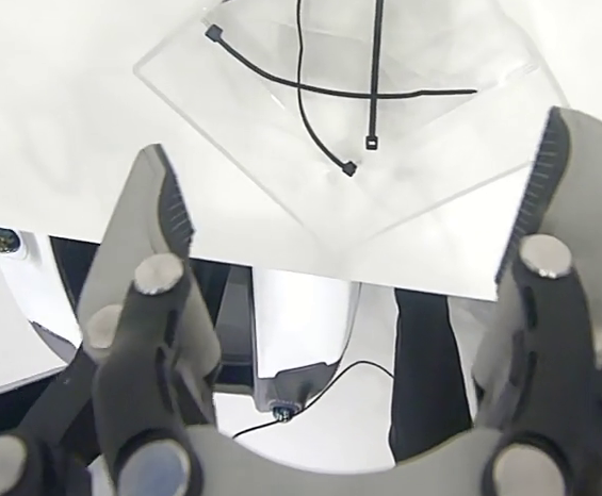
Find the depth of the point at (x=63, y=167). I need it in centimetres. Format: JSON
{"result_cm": 23.0}

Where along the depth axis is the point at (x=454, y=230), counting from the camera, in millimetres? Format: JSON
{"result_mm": 219}

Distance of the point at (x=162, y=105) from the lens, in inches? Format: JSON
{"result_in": 7.7}

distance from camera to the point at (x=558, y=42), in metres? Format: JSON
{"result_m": 0.149}

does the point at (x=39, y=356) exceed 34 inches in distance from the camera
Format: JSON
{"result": true}

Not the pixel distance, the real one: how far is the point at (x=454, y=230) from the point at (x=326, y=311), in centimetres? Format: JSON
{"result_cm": 64.0}

